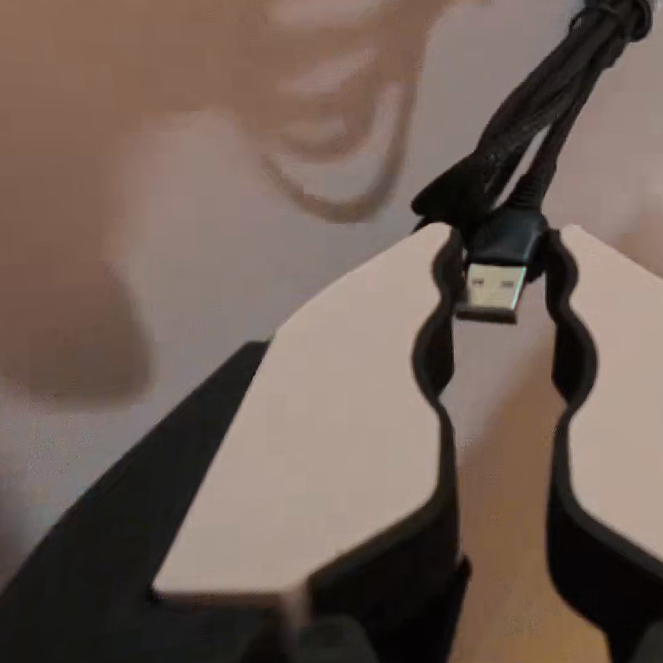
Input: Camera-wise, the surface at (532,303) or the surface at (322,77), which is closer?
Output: surface at (322,77)
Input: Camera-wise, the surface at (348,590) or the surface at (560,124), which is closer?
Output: surface at (348,590)
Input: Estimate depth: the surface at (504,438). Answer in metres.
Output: 0.213
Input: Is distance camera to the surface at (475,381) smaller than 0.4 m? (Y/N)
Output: Y.
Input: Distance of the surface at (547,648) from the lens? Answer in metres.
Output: 0.233
